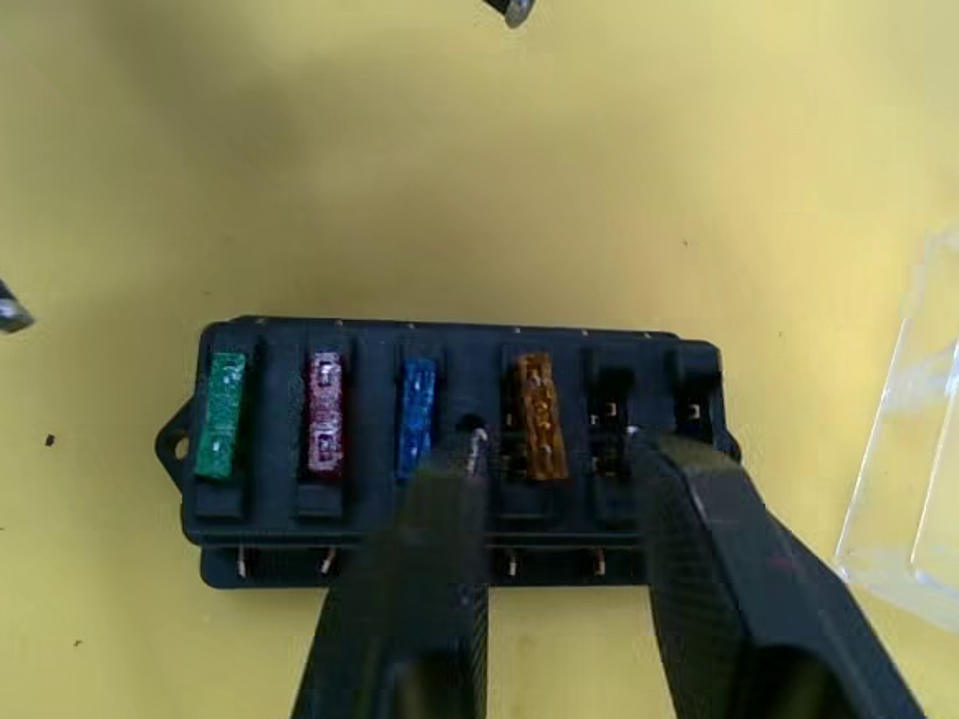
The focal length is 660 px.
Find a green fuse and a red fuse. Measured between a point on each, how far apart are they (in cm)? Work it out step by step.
Green fuse: at (224, 416), depth ≈ 10.4 cm
Red fuse: at (328, 413), depth ≈ 10.8 cm
Offset across the image ≈ 1.6 cm
Depth offset = 10.8 - 10.4 = 0.4 cm
Distance = √(offset across the image² + depth offset²) = √(1.6² + 0.4²) = 1.6 cm
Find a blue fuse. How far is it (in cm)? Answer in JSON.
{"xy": [416, 416], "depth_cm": 11.0}
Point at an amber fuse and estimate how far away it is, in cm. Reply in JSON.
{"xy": [537, 416], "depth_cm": 11.1}
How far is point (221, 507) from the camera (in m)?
0.103
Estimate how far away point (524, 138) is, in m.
0.156
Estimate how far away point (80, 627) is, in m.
0.117
